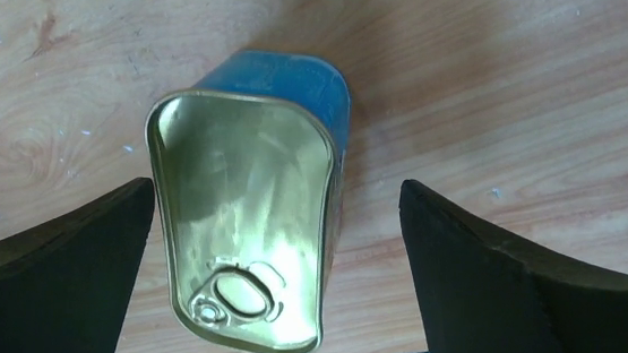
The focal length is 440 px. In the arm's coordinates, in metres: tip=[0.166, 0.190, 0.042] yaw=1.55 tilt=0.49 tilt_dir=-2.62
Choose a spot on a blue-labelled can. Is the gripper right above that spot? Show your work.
Blue-labelled can: pixel (248, 145)
Where the gripper would land: (275, 191)
Offset right in the picture ≈ -0.002 m
Offset up in the picture ≈ 0.026 m
Picture right, in the arm's axes = (cos(yaw), sin(yaw)) = (cos(1.55), sin(1.55)) = (0.021, 1.000)
Picture up, in the arm's axes = (-sin(yaw), cos(yaw)) = (-1.000, 0.021)
Move = offset right × picture right + offset up × picture up = -0.002 × (0.021, 1.000) + 0.026 × (-1.000, 0.021) = (-0.026, -0.001) m
Goal = tip + move = (0.166, 0.190) + (-0.026, -0.001) = (0.140, 0.189) m
Length of the move = √((-0.026)² + (-0.001)²) = 0.026 m
Lined up (within 0.02 m)? 0.026 ≥ 0.02, so no
